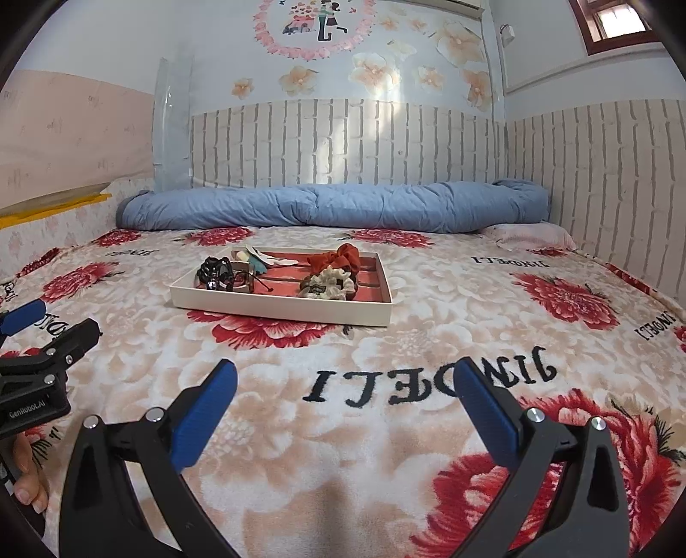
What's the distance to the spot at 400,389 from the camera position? 9.1 in
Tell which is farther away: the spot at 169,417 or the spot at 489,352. The spot at 489,352
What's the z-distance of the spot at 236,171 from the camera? 50.2 in
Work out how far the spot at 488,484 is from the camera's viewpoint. 4.6 in
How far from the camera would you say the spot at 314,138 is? 48.1 in
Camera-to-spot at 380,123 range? 46.9 in
